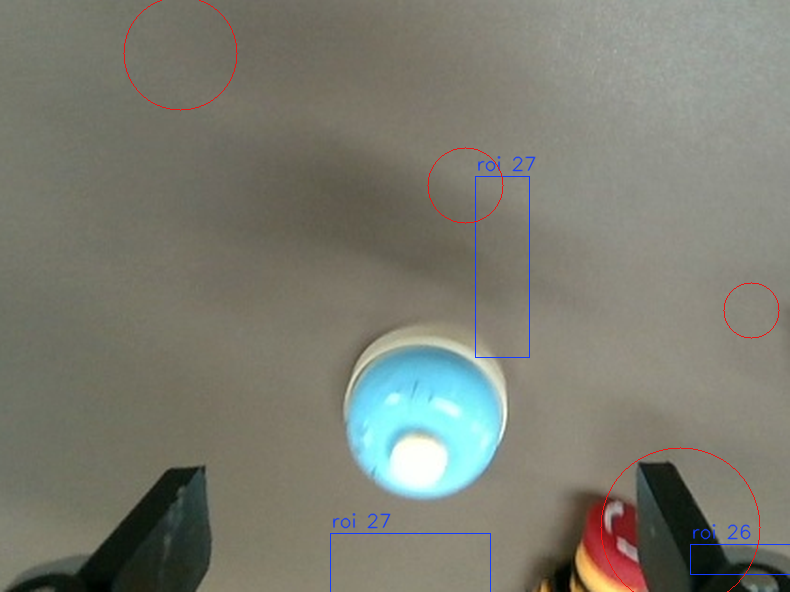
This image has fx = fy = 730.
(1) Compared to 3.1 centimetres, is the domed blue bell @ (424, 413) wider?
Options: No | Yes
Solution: Yes
